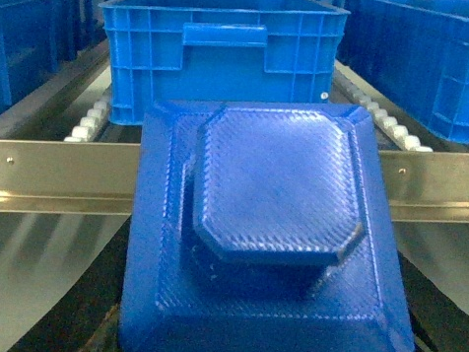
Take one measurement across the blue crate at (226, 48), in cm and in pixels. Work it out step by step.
True size ≈ 28.7 cm
Endpoints: (111, 58), (339, 40)
Apparent size = √((339 − 111)² + (58 − 40)²) = 229 px
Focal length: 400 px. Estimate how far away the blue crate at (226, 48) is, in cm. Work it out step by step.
Distance from the camera = focal length × true size / apparent size = 400 × 28.7 / 229 = 50.1 cm
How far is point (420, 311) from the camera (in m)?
0.066
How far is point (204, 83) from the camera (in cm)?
51.4
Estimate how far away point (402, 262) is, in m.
0.073
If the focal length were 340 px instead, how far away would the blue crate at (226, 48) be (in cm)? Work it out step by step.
Distance from the camera = focal length × true size / apparent size = 340 × 28.7 / 229 = 42.6 cm
